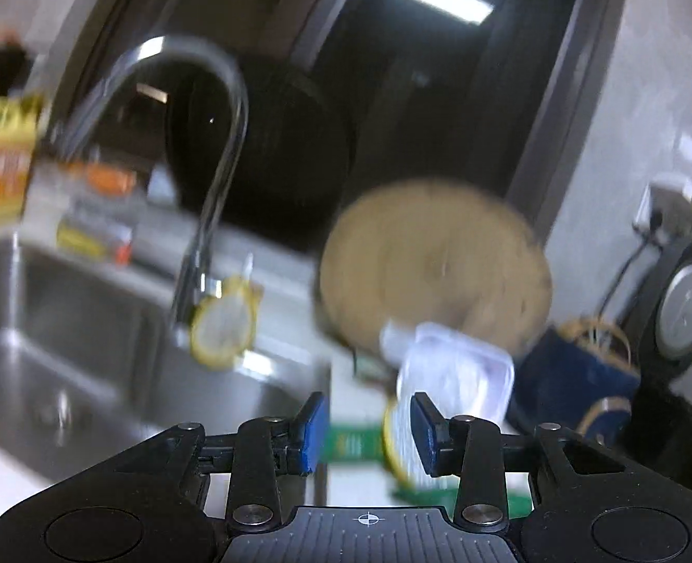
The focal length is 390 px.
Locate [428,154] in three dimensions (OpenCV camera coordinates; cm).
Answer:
(15.8, -24.9, 71.9)

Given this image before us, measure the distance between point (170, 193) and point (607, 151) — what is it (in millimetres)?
848

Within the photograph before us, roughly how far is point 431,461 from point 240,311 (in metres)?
0.46

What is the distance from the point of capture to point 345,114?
0.50 metres

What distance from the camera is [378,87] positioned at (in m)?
0.69

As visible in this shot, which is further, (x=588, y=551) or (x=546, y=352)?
(x=546, y=352)

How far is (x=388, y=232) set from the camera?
2.066 feet

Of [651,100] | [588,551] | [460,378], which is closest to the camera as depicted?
[588,551]

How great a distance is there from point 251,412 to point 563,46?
947 mm

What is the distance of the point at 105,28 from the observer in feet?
2.09

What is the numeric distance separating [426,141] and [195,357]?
56.5cm

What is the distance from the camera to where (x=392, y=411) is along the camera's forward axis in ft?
1.28

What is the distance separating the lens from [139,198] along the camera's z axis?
65.0cm

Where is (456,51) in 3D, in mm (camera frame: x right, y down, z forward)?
(216, -470, 671)

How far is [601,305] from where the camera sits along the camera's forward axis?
688 mm

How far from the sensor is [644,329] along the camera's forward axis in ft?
1.98

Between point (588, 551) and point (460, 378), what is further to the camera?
point (460, 378)

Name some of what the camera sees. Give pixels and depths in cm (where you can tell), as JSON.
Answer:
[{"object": "green wrapper", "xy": [353, 445], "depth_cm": 35.1}, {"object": "curved tap", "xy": [223, 176], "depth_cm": 50.7}, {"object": "clear plastic food tray", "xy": [457, 375]}, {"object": "round foil-topped lid", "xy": [402, 445], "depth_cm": 36.5}, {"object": "round wooden board", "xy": [433, 266], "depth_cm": 62.5}, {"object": "steel sink", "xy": [53, 359], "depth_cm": 55.6}]
